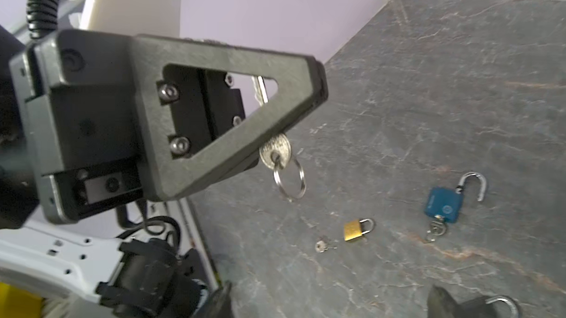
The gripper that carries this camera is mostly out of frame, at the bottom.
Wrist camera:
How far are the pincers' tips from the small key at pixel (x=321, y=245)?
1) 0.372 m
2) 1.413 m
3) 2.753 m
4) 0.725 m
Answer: 1
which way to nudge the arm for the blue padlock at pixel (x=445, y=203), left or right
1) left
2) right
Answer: 2
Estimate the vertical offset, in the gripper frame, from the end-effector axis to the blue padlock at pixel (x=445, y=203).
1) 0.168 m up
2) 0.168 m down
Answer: 2
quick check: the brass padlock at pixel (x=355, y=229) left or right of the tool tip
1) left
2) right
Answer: 2
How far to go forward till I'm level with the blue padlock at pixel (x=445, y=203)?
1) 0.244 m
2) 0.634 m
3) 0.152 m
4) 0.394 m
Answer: 1
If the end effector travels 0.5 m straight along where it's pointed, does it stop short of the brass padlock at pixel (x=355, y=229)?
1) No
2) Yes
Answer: 1
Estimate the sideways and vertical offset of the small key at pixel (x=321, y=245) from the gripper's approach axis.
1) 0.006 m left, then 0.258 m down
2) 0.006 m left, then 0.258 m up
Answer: 1
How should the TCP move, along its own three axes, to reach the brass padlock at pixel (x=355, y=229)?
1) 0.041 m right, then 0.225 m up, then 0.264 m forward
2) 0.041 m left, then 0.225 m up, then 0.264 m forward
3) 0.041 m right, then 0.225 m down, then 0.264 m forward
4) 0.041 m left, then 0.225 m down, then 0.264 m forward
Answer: 3
